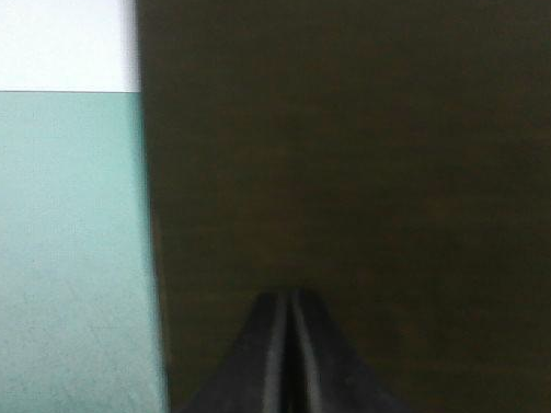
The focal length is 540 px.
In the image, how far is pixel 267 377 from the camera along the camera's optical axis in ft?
0.273

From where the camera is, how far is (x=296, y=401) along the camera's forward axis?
0.103 m

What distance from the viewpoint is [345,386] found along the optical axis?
0.261 ft

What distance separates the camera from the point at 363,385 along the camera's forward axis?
0.080m

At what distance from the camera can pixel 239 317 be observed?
0.426 ft

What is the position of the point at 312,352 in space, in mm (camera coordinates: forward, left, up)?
(90, -6, -24)

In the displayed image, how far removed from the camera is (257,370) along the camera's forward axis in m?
0.085

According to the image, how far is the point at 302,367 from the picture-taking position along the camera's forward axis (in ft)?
0.287

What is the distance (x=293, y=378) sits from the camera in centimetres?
10.4

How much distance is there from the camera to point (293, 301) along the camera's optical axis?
0.110 meters
